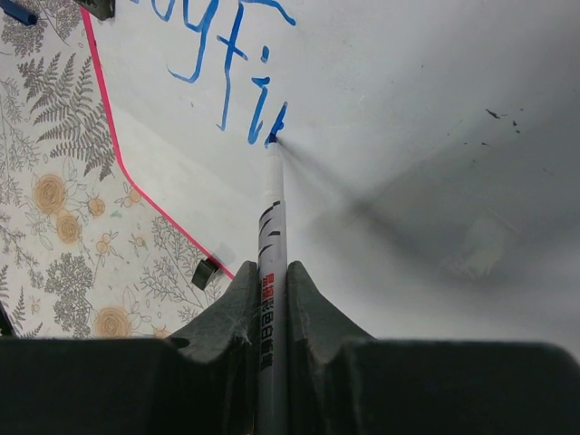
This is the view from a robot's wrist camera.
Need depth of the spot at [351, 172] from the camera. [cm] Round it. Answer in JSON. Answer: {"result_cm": 16}
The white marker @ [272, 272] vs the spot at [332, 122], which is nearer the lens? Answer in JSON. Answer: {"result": "white marker @ [272, 272]"}
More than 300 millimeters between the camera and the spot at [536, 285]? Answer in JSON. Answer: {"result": false}
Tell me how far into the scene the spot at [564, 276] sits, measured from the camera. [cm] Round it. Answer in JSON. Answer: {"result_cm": 12}
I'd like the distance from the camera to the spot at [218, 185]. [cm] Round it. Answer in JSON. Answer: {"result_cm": 23}
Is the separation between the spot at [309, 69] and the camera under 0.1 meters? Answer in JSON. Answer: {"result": false}
